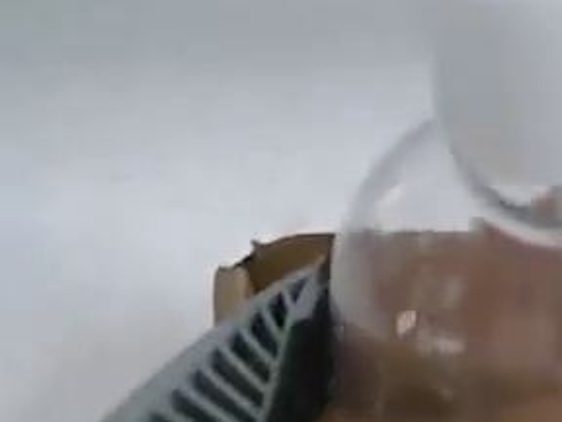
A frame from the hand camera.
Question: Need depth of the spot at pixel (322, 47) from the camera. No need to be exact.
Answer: about 27cm

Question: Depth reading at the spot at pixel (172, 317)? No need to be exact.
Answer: about 21cm

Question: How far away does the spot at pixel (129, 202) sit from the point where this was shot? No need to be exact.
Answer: about 23cm

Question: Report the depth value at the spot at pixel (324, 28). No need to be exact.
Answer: about 28cm

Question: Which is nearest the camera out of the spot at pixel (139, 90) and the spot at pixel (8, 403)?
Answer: the spot at pixel (8, 403)

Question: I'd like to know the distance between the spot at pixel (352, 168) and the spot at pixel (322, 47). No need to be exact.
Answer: about 5cm

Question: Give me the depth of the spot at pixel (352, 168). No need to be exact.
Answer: about 23cm

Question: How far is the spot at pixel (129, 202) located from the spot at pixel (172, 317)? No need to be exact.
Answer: about 4cm

